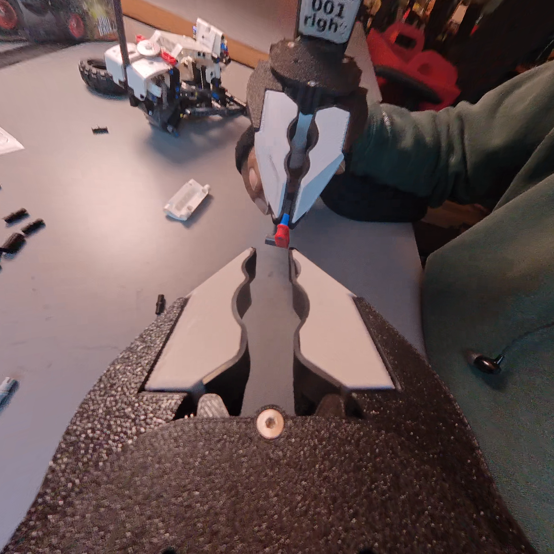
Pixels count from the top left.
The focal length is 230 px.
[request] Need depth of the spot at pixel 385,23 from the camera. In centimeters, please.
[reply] approx. 235.7 centimeters
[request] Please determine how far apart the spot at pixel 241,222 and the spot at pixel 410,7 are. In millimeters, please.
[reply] approx. 5475 millimeters
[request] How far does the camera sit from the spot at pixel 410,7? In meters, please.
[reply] approx. 3.458 meters
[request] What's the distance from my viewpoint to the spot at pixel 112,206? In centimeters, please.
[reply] approx. 22.6 centimeters
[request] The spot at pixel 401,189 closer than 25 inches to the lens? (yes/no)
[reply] yes
